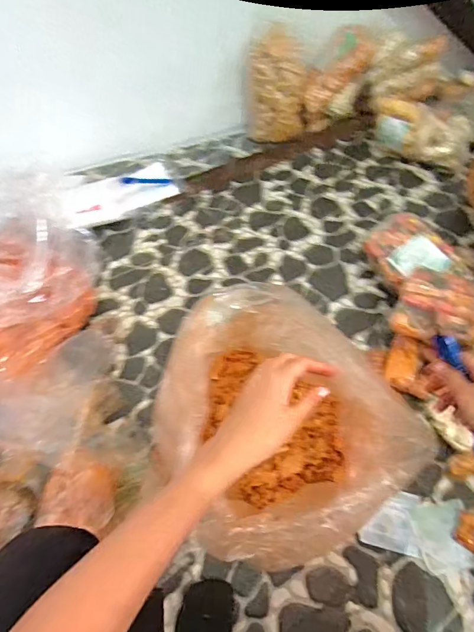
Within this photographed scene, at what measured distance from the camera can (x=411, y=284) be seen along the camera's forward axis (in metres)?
0.785

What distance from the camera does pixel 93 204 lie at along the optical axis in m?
1.053

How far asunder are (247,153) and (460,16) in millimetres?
688

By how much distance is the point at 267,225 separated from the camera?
1061mm

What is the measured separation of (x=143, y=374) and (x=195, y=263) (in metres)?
0.315

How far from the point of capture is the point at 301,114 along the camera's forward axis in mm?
1191

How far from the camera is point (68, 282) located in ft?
2.569

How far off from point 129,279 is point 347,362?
2.010 feet

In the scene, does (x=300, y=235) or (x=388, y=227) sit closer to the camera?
(x=388, y=227)

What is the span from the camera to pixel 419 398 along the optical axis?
722 millimetres

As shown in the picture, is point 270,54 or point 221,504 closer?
point 221,504

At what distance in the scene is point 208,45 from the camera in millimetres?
1256

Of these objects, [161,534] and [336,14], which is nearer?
[161,534]

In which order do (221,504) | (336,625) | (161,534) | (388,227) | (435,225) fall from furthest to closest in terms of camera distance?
1. (435,225)
2. (388,227)
3. (336,625)
4. (221,504)
5. (161,534)

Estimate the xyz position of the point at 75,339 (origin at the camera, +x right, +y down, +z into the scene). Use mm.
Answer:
(-327, 47, 826)

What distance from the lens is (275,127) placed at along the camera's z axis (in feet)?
3.960

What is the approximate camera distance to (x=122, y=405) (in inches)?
31.31

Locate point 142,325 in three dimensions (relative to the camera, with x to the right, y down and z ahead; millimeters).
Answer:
(-213, 22, 915)

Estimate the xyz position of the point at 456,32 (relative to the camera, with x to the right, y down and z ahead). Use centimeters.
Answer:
(62.1, -80.3, 115.0)

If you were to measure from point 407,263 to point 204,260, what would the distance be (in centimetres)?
46.5

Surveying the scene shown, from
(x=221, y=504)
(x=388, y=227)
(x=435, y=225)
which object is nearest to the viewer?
(x=221, y=504)

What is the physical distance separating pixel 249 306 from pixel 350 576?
43.9cm

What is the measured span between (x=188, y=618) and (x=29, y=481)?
0.323 meters
